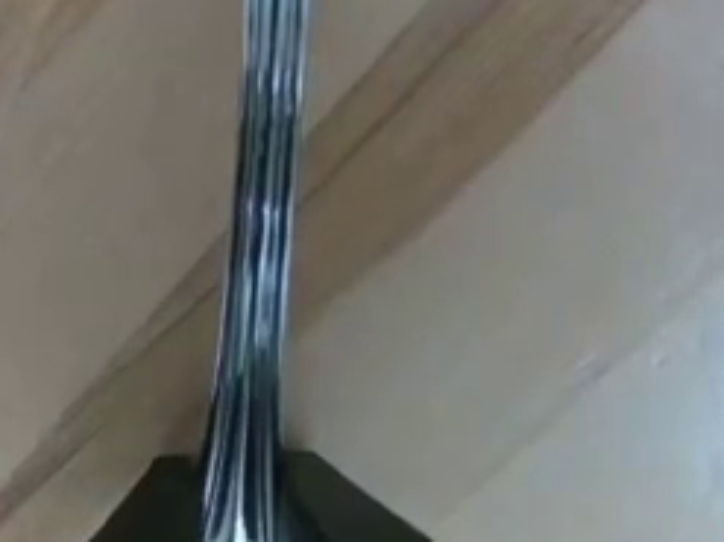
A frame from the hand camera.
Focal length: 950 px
A straight line from the metal fork at column 259, row 229 to the point at column 555, row 183 would be 3 cm long.
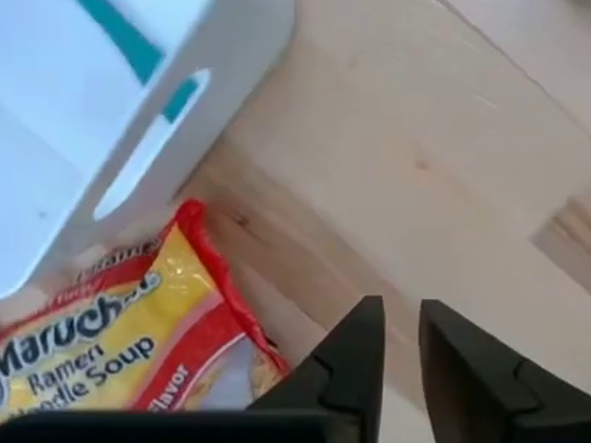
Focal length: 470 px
A straight line from the point at column 583, row 233 to the yellow-and-red ramen packet at column 101, row 343 would be 20 cm long.
